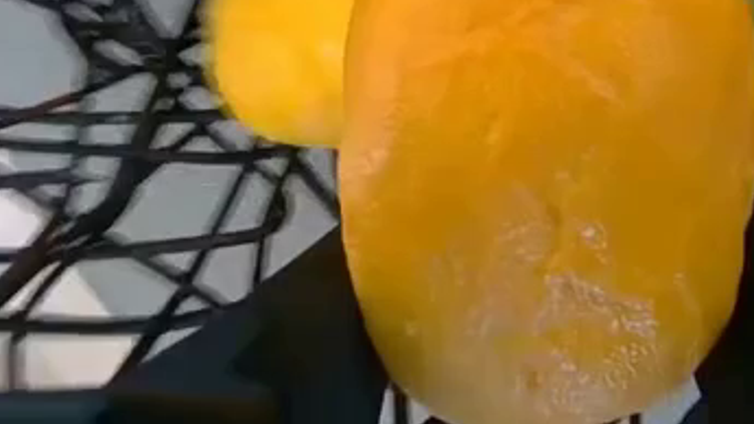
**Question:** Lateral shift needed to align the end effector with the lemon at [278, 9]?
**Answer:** Just about 4.2 centimeters left.

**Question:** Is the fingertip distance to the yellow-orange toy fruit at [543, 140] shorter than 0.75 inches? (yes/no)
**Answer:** no

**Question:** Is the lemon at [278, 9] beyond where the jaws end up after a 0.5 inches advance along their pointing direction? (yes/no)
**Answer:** yes

